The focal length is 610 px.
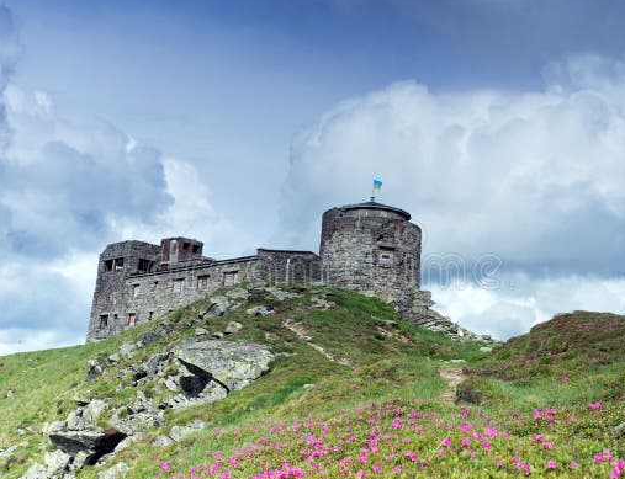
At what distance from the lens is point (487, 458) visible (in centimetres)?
901

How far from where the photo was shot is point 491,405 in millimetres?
17124

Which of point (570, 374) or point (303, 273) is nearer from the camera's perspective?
point (570, 374)

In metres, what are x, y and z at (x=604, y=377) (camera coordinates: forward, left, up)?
(18.43, -9.05, -4.31)

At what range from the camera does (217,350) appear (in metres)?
32.7

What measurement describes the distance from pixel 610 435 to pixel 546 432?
1179mm

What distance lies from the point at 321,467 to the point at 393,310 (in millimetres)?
45251

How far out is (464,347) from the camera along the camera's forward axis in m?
46.1

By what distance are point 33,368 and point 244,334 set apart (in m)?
28.4

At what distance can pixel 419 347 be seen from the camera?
42.6 metres

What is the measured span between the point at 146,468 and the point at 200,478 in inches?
359

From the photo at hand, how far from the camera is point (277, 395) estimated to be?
1040 inches

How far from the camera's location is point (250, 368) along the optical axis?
31.2 metres

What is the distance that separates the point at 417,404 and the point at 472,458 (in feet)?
26.6

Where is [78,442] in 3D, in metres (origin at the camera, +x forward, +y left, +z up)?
(26.29, 10.08, -8.80)

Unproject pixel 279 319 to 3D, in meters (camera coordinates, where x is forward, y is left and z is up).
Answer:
(41.44, 2.26, -5.54)

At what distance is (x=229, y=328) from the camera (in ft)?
126

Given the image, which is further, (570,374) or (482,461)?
(570,374)

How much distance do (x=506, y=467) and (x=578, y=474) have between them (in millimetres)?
1010

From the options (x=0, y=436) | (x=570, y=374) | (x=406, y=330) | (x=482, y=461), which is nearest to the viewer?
(x=482, y=461)

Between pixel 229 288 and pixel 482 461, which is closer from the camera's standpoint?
pixel 482 461

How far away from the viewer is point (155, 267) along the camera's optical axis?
66929 millimetres

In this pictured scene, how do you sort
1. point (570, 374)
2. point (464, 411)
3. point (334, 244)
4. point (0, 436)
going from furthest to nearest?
point (334, 244) > point (0, 436) > point (570, 374) > point (464, 411)
